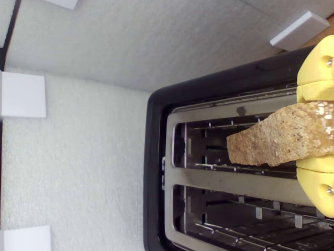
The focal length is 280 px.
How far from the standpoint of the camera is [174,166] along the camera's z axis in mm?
354

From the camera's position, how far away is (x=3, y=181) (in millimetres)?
366

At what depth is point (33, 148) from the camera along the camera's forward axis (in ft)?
1.347

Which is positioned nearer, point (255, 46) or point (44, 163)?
point (44, 163)

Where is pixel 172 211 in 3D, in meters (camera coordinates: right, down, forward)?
(0.007, 0.105, 0.350)

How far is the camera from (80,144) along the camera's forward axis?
460 mm

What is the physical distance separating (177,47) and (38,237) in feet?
1.195

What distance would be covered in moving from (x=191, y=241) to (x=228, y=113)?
0.149 m

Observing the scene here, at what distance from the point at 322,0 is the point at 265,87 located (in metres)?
0.285

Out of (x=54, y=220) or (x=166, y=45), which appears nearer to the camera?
(x=54, y=220)

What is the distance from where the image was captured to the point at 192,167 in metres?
0.360

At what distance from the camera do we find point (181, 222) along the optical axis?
354mm

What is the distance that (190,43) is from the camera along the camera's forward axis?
0.496 metres

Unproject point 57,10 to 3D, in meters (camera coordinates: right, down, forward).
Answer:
(-0.147, -0.154, 0.378)

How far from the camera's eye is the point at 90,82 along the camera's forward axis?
533 millimetres

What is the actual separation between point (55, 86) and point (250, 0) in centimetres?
33.9
